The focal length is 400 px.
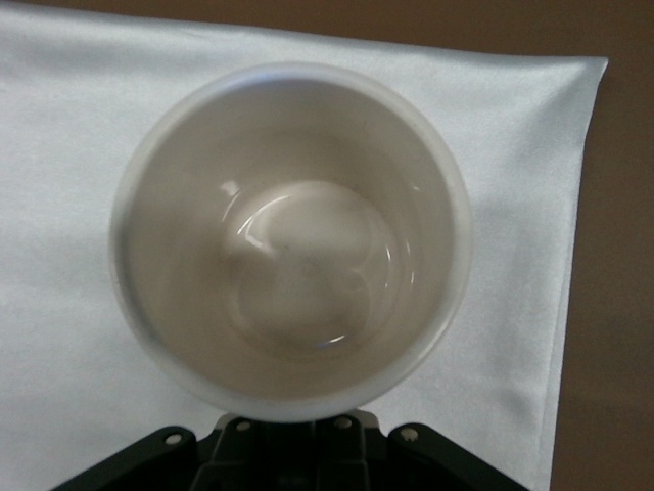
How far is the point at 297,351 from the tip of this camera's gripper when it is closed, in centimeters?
1.8

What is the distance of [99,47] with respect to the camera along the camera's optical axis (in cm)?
24.9

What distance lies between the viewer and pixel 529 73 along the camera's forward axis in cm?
22.2

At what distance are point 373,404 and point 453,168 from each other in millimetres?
135

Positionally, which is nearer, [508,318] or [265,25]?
[508,318]

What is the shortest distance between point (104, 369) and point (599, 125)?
1.055 ft

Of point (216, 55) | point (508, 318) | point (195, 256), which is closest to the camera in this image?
point (195, 256)

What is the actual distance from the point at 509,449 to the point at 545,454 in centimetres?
1.9

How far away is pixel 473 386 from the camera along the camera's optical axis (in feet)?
0.701

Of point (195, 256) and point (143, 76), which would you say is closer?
point (195, 256)

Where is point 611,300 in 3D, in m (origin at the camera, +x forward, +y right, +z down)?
(0.217, 0.156, 0.029)

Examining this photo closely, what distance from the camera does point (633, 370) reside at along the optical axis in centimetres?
21.3

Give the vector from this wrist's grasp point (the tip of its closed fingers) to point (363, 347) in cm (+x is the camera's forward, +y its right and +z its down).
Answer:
(0.9, 2.6, -1.6)

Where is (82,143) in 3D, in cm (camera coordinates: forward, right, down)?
(24.8, -15.6, -6.5)

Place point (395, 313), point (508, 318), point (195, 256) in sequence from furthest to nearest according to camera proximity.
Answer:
point (508, 318)
point (395, 313)
point (195, 256)

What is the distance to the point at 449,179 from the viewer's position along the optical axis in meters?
0.108

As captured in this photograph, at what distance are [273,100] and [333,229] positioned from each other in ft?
0.245

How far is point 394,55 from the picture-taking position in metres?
0.233

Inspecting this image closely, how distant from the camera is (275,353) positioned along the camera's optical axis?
0.576ft

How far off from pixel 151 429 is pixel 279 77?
213mm

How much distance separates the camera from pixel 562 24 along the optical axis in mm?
229

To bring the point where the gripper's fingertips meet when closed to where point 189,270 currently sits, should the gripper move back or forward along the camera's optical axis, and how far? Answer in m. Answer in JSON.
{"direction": "back", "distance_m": 0.022}

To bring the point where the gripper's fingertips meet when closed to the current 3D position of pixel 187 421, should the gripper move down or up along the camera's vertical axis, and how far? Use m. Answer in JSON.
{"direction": "down", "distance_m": 0.041}

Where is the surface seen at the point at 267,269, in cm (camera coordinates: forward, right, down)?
(17.7, -2.8, 1.0)

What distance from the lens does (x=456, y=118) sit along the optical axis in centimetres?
22.6

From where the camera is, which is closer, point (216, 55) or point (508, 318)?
point (508, 318)

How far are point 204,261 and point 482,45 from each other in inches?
7.97
